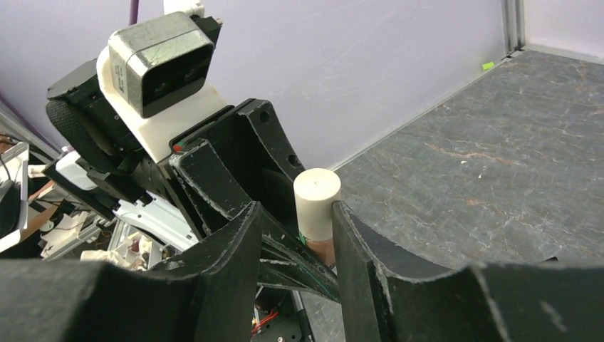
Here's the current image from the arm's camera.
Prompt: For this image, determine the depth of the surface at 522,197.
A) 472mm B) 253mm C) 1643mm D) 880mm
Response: A

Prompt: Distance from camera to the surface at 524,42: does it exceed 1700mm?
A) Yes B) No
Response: B

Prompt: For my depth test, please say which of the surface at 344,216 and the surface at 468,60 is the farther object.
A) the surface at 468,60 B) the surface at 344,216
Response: A

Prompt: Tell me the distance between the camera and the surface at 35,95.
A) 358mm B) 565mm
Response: B

